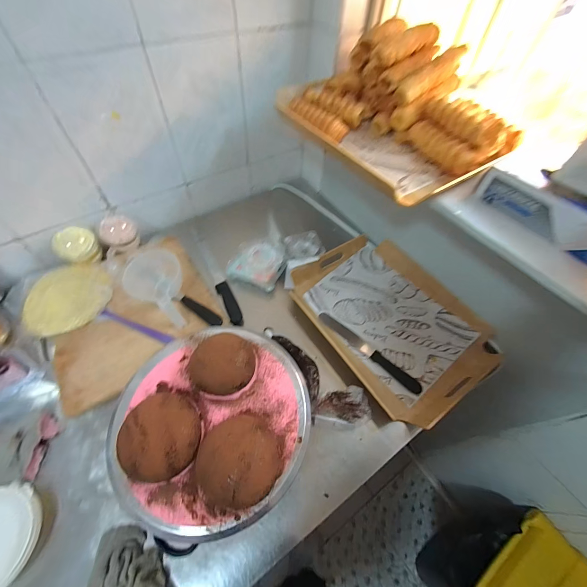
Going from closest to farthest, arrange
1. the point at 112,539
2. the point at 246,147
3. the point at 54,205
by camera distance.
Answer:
the point at 112,539 < the point at 54,205 < the point at 246,147

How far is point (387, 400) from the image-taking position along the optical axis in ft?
1.90

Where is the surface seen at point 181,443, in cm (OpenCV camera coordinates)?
(-14.6, 19.5, 36.6)

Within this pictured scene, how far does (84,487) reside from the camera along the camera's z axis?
0.48 metres

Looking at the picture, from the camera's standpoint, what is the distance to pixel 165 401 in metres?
0.39

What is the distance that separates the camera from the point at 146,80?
581mm

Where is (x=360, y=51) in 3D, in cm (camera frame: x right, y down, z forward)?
(13.3, -47.7, 55.7)

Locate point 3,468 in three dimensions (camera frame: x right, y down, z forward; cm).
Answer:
(-47.0, 28.3, 45.8)

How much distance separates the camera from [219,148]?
0.77 metres

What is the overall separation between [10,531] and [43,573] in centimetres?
8.6

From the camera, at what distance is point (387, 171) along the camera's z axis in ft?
1.72

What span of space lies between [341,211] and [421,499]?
45.10 inches

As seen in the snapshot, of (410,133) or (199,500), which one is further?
(410,133)

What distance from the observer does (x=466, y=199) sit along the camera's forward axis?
1.654 ft

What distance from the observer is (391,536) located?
41.22 inches

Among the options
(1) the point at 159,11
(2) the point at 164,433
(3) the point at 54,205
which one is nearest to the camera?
(2) the point at 164,433

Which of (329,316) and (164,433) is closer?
(164,433)

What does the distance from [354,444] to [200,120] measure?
80.2 cm

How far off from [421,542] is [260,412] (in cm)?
108.9

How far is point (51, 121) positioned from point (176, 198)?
29.5 cm

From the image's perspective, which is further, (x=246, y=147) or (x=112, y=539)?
(x=246, y=147)

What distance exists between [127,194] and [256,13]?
496 mm

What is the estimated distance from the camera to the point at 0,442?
47.4cm
